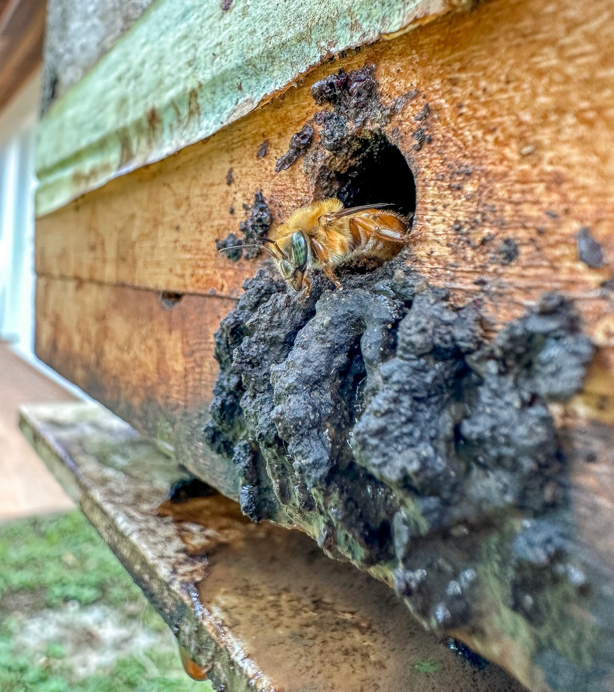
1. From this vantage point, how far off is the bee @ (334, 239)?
Around 6.8cm.
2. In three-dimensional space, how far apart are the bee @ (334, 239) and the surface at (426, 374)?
Looks like 1.6cm.
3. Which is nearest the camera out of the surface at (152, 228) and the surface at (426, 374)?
The surface at (426, 374) is closest.
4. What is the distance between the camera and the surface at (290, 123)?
It's about 7.1cm away.
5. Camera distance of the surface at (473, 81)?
It's 5.7cm away.
